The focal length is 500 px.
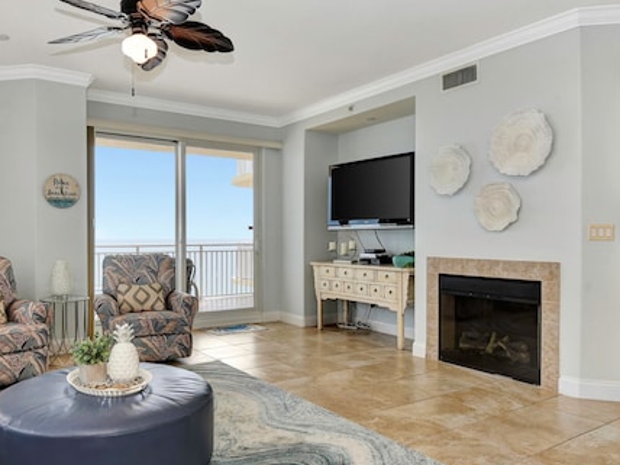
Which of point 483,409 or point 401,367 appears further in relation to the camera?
point 401,367

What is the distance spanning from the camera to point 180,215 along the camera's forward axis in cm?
619

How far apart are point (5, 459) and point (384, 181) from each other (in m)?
4.63

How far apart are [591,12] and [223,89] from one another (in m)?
3.36

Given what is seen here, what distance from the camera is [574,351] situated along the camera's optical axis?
3865 millimetres

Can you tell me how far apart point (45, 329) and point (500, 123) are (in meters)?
4.01

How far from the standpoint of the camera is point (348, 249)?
20.9 ft

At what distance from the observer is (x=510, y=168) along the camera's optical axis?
167 inches

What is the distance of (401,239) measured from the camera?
5.99m

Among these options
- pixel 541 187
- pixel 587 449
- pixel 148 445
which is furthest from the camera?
pixel 541 187

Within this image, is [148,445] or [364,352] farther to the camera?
[364,352]

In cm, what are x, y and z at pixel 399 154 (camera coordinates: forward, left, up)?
(580, -98, 87)

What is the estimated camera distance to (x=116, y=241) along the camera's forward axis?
5.96m

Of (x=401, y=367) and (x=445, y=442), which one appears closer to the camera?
(x=445, y=442)

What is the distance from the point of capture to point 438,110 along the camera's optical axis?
16.0 ft

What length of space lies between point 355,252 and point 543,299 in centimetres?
267

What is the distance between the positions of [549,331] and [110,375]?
3.28m

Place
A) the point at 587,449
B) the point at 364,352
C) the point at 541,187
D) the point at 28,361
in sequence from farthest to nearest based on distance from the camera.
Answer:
the point at 364,352 → the point at 541,187 → the point at 28,361 → the point at 587,449

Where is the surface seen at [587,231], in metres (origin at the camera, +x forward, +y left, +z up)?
(3.87, -1.99, 0.00)

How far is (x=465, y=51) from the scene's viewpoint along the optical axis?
461 centimetres

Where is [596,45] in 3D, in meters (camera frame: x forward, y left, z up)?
(3.92, -2.04, 1.33)

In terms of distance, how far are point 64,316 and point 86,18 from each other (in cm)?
281

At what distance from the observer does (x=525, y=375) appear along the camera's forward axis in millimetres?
4166
